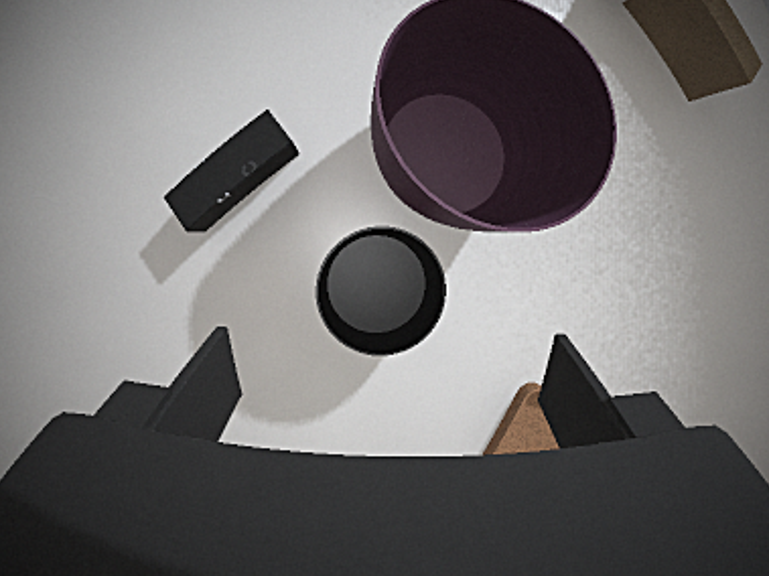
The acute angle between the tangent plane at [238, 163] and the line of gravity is 90°.
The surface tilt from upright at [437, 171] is 90°.
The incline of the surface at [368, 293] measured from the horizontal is 0°.
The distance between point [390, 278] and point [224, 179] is 9 cm.
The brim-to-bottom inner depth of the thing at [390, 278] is 3 cm.
